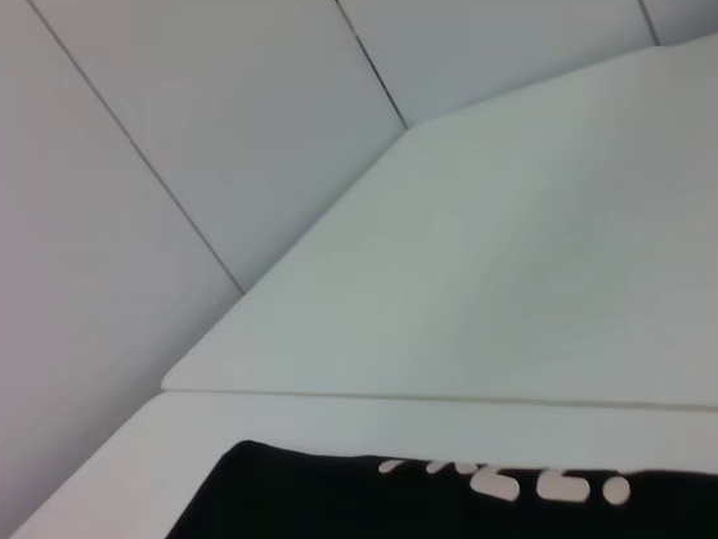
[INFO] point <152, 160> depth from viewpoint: 37.3 inches
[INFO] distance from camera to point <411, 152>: 43.9 inches
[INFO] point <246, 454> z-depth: 25.2 inches
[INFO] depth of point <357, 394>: 25.0 inches
